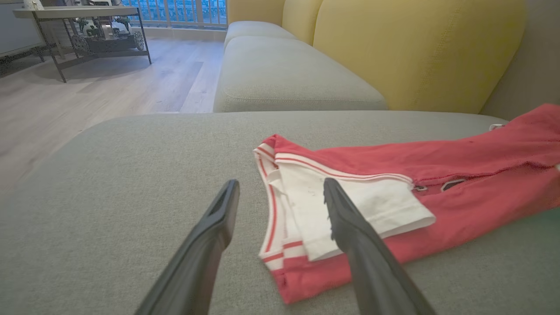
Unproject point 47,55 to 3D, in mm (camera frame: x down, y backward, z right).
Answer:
(-1123, -1995, -2333)

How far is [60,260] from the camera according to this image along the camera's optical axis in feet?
0.58

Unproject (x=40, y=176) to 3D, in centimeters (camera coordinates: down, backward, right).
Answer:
(1.2, -26.3, -31.3)

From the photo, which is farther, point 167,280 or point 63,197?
point 63,197

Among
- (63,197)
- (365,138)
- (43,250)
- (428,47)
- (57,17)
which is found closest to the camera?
(43,250)

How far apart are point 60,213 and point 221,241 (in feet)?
0.82

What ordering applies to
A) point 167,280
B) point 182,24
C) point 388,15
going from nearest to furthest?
point 167,280 < point 388,15 < point 182,24

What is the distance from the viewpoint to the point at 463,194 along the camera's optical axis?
0.23m

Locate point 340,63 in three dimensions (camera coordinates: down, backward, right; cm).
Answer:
(-52.8, -107.6, 30.4)

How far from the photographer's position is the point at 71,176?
259mm

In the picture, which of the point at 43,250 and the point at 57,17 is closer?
the point at 43,250

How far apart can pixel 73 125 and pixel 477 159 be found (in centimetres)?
151.8

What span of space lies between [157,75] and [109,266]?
6.416 ft

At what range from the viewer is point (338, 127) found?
390 mm

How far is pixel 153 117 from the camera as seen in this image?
1.333ft

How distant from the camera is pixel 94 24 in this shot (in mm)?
2156

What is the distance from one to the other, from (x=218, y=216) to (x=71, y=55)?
3.11 m

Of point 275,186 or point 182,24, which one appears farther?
point 182,24

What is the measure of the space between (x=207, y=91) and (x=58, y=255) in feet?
4.99

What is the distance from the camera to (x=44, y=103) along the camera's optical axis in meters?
1.19

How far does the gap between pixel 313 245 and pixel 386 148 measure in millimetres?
183

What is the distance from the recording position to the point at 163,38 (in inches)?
119.88

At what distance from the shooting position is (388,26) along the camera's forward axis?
0.74 metres
